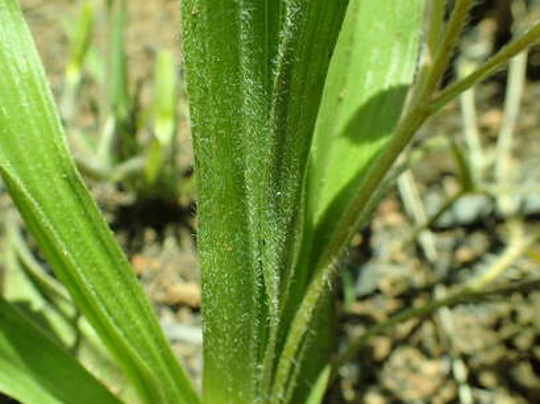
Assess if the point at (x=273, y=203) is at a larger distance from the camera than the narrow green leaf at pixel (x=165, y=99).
no
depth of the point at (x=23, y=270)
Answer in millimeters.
I'd say 309 millimeters.
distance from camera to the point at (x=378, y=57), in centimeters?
Maybe 25.6 centimeters.
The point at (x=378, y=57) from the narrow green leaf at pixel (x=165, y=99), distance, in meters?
They're about 0.082 meters apart.
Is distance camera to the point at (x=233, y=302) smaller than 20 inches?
yes
